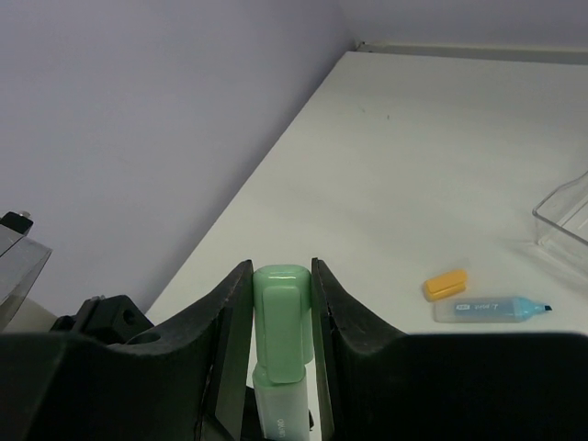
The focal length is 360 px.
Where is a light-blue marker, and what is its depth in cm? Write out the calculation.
Location: (484, 310)
Endpoints: (492, 298), (492, 322)
Apparent span = 322 − 298 = 24 px
Actual span ≈ 2.3 cm
Distance = focal length × actual span ÷ apparent span = 360 × 2.3 ÷ 24 = 34.5 cm
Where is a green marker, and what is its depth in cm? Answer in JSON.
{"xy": [280, 285], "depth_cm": 13.6}
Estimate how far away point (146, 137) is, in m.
0.54
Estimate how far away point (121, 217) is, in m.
0.55
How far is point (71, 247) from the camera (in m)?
0.52
